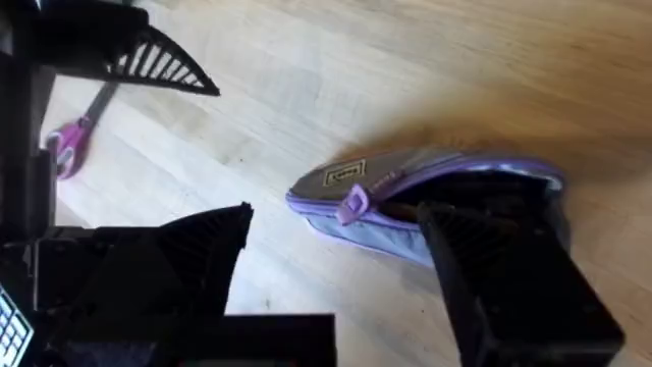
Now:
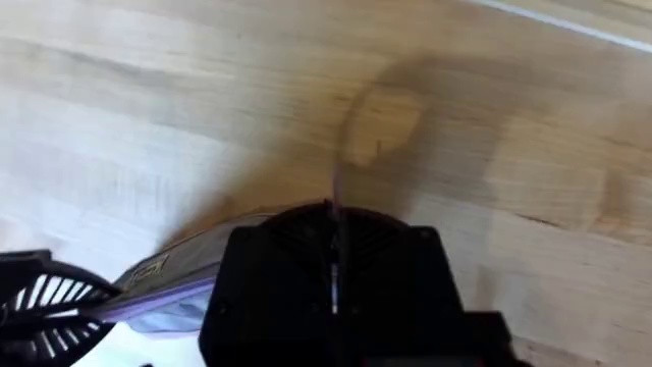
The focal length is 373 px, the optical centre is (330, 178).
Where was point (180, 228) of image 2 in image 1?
[368, 147]
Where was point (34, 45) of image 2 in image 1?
out of view
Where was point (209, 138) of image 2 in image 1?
[423, 67]
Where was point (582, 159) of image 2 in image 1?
out of view
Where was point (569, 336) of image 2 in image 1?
out of view
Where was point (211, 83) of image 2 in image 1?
[441, 16]
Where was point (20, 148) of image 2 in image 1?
[240, 52]
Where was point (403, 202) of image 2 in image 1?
[621, 161]
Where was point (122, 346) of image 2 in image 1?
[276, 245]
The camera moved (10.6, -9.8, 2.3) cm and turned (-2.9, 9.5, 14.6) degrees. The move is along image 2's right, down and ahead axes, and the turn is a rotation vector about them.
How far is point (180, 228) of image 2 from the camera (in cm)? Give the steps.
In image 1: (368, 147)
Lens distortion: small
Without the rotation = (368, 147) rotated by (2.9, -9.5, -14.6) degrees = (295, 127)
Disparity in x = 295 - 180 = 115 px
Pixels from centre = 295 - 330 = -35 px
Depth = (focal length * move right - pixels from centre * move ahead) / disparity = (373 * 10.6 - (-35) * 2.3) / 115 = (3953.8 - (-80.5)) / 115 = 4034.3 / 115 = 35.1 cm
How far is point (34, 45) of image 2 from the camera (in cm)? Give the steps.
In image 1: out of view, so can't triangulate
Depth: about 35.9 cm
